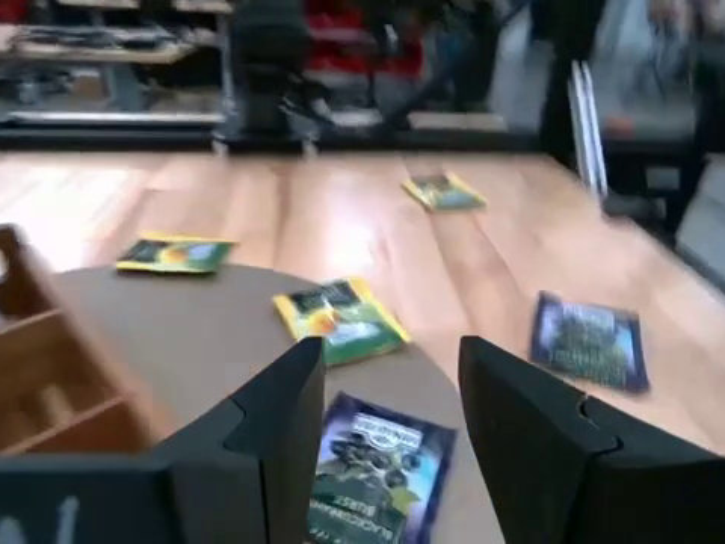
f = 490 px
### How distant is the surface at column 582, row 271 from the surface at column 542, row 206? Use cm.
12.7

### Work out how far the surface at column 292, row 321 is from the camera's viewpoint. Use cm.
30.5

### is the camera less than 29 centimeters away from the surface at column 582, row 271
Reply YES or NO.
NO

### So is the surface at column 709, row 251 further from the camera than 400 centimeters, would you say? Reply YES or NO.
NO

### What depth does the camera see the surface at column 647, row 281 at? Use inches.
15.0

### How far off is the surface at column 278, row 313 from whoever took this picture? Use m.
0.318

